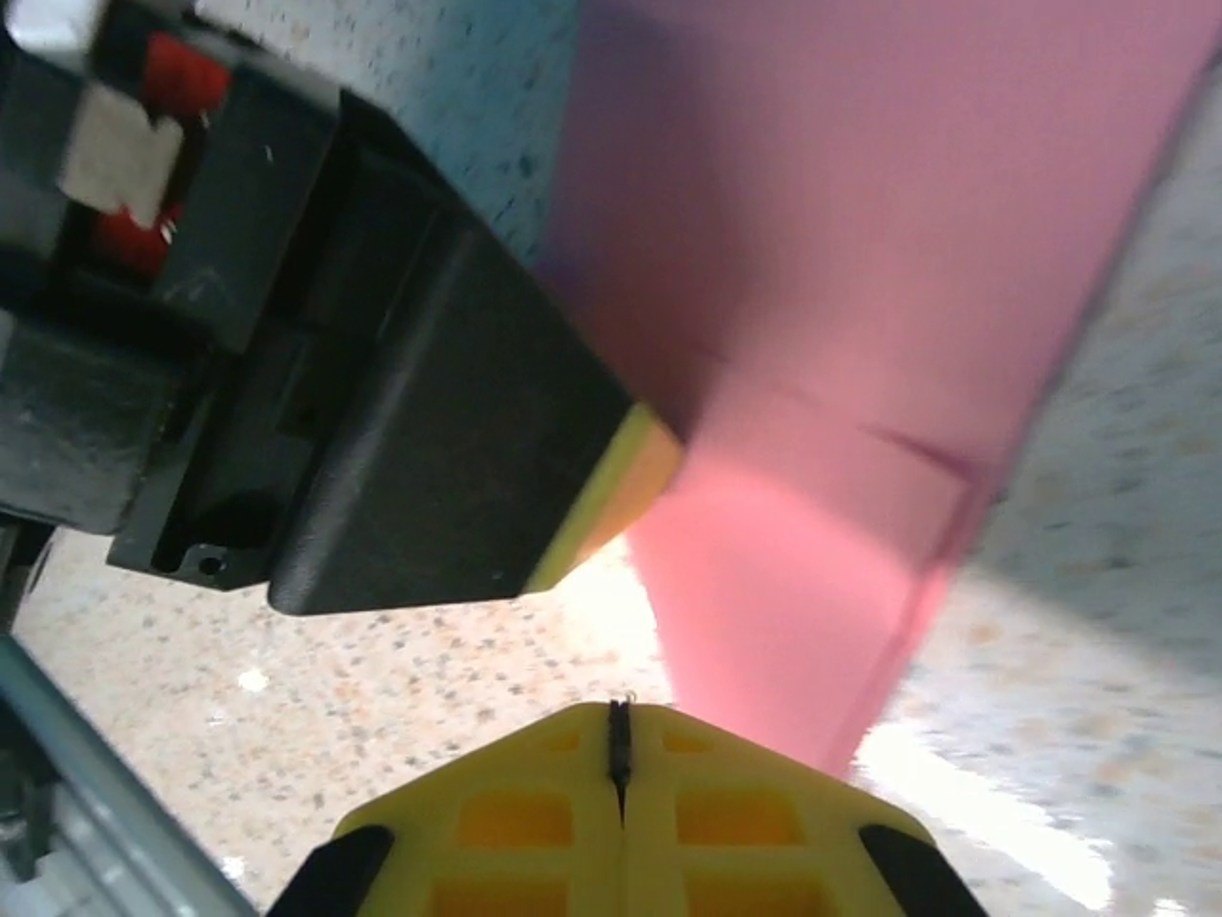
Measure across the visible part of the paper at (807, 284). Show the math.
Physical size ≈ 9.9 cm
Edge pixels: (559, 161), (1040, 399)
Size in the image = √((1040 − 559)² + (399 − 161)²) = 537 px
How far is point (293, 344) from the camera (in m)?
0.090
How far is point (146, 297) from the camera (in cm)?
6.6
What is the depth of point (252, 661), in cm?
23.6
